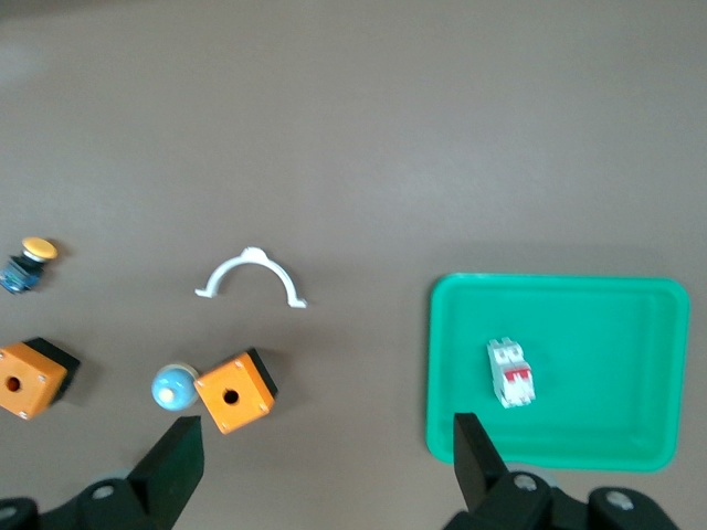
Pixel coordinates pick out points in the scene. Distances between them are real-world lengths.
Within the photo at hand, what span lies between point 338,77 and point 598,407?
57.1cm

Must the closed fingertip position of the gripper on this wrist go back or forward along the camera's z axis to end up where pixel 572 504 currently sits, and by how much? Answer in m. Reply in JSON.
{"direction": "back", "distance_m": 0.060}

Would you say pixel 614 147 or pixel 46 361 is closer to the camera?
pixel 614 147

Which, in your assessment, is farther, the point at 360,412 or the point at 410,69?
the point at 360,412

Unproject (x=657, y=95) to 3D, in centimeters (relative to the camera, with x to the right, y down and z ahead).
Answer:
(38.3, -21.8, 53.8)

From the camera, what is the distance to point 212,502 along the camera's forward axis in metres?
0.638

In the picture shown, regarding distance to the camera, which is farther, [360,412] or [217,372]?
[360,412]

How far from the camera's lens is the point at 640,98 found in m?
0.540

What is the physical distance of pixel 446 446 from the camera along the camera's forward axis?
23.01 inches

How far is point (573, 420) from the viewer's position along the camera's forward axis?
1.938 feet

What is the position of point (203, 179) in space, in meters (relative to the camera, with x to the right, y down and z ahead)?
(-0.209, -0.120, 0.585)

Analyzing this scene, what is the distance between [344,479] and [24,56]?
742mm

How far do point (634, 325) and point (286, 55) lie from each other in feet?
1.928

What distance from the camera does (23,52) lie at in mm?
580

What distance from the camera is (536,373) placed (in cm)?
58.7

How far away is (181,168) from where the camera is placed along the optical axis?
585 mm

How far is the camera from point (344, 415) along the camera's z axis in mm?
611

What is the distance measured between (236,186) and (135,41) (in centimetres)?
23.6

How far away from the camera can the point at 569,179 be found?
0.556 meters

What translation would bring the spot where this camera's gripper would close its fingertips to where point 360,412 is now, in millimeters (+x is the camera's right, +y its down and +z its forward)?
(17, 148, 445)

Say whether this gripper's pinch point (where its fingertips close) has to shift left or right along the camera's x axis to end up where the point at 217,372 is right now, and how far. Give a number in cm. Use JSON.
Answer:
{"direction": "left", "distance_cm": 16.9}

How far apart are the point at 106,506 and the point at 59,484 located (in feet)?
2.413

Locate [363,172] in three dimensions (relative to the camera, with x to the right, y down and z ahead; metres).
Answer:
(0.010, -0.126, 0.571)

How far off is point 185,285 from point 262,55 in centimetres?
33.1

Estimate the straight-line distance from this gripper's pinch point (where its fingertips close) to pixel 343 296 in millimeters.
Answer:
429
